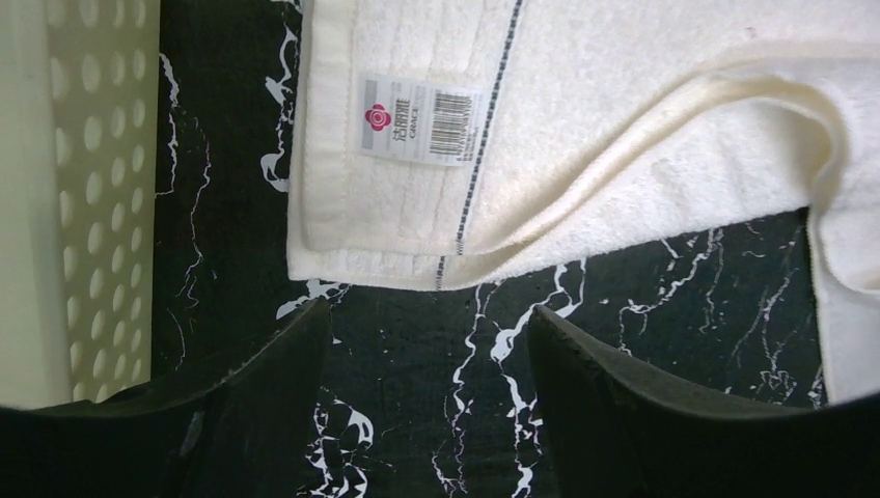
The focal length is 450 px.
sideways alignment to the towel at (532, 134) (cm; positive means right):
+4
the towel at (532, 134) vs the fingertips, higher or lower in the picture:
higher
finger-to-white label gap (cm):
8
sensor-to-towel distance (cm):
19
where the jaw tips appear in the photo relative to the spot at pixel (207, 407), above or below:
above
